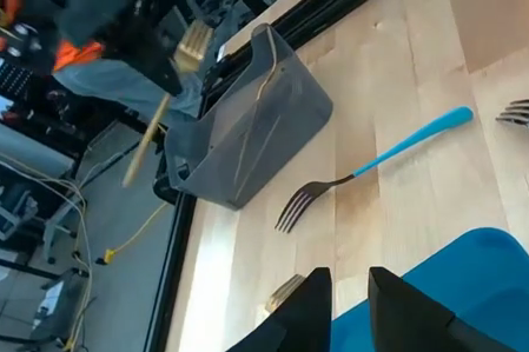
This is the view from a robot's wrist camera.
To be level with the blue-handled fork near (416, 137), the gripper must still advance 224 mm.
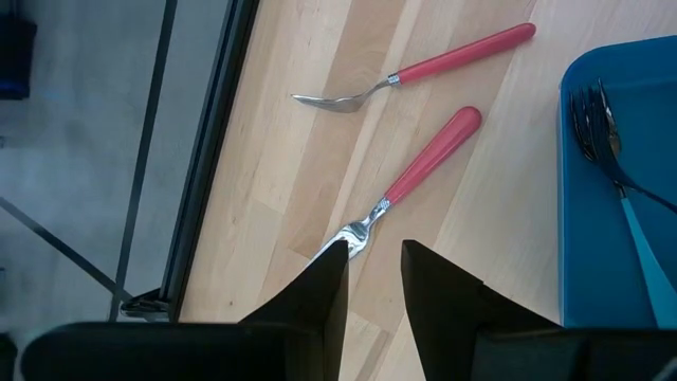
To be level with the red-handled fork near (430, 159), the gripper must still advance 168 mm.
